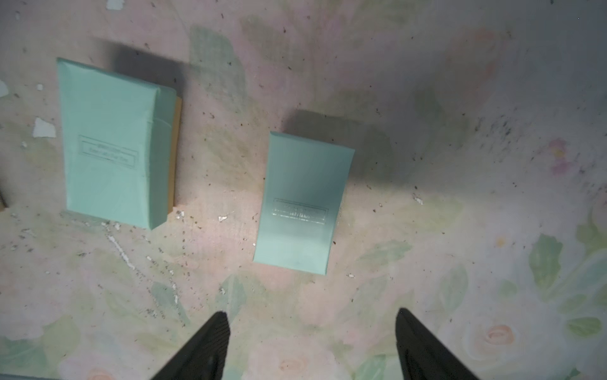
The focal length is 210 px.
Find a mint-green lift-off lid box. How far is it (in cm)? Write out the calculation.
Pixel: (308, 165)
Endpoints: (263, 196), (338, 211)
Size in pixels = sqrt((338 - 263)^2 + (211 - 196)^2) = 76 px
True size ≈ 4.8 cm
Depth = focal length * true size / size in pixels = 210 * 4.8 / 76 = 13.3 cm
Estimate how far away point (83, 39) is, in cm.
13.3
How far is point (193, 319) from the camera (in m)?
0.191
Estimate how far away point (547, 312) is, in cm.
19.4
